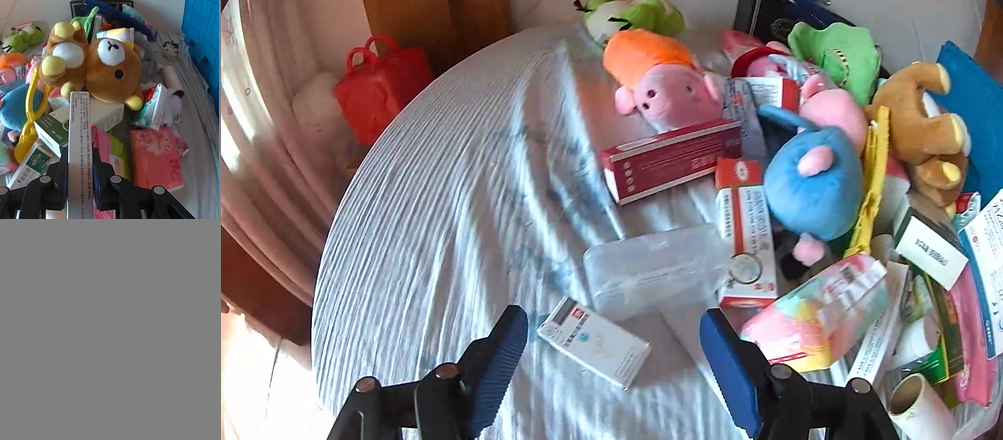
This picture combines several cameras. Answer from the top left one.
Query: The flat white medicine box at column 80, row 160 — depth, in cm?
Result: Maybe 9.5 cm.
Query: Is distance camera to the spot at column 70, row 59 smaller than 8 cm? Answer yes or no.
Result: No
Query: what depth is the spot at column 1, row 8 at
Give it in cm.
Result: Close to 47.3 cm.
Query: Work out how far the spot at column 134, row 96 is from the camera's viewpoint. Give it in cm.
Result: 24.6 cm from the camera.
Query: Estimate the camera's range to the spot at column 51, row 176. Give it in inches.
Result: Roughly 3.0 in from the viewpoint.
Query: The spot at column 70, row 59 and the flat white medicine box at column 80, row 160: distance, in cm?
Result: Somewhere around 14.9 cm.
